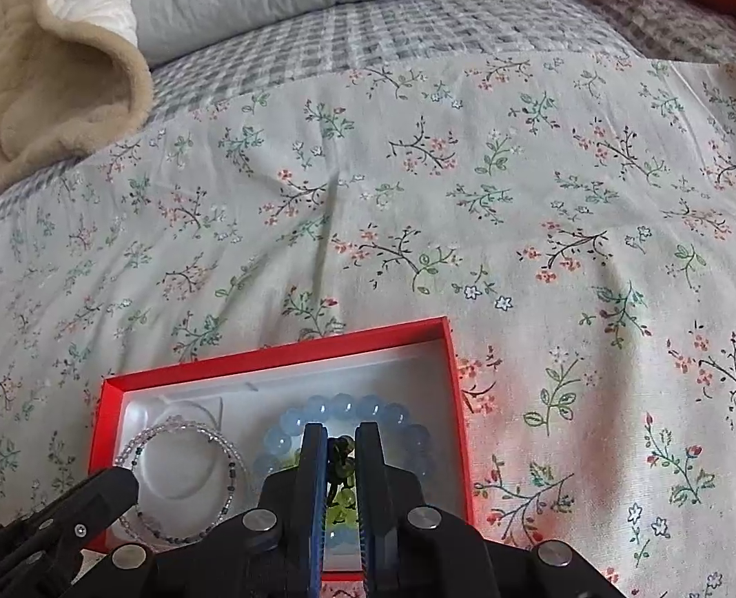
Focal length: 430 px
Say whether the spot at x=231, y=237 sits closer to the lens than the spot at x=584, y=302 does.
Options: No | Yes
No

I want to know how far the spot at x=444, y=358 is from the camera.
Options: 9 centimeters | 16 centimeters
16 centimeters

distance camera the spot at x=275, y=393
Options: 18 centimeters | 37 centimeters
18 centimeters

